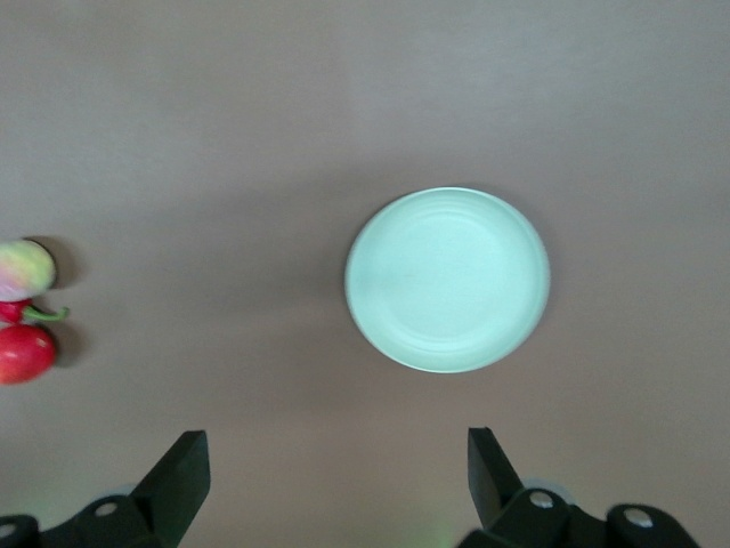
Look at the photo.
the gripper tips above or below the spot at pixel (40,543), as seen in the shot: Above.
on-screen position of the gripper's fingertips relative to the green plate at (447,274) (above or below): Below.
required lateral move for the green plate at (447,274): Right.
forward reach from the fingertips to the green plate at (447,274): 35 centimeters.
